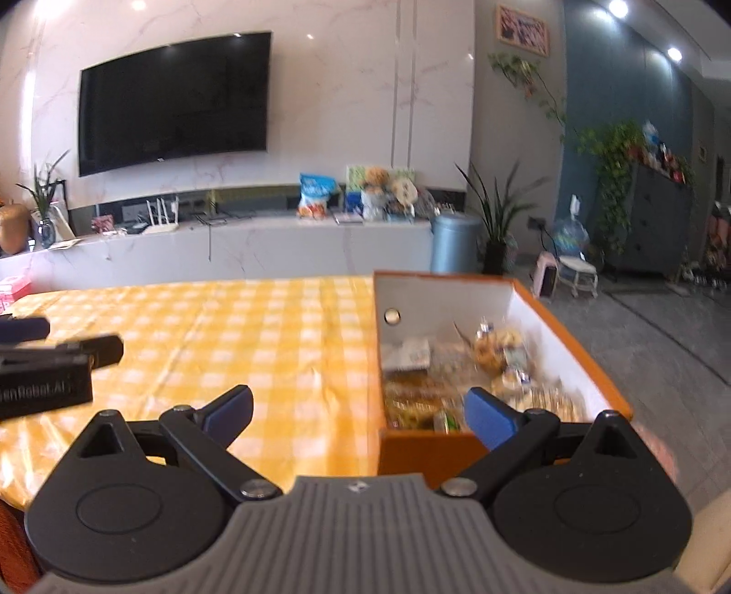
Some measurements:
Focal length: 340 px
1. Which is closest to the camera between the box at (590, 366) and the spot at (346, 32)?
box at (590, 366)
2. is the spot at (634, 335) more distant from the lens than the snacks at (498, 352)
Yes.
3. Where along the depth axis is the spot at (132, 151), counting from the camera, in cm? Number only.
144.9
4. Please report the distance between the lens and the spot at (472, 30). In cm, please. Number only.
151.1
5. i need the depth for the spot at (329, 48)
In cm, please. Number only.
147.8
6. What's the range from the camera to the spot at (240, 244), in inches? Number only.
64.5
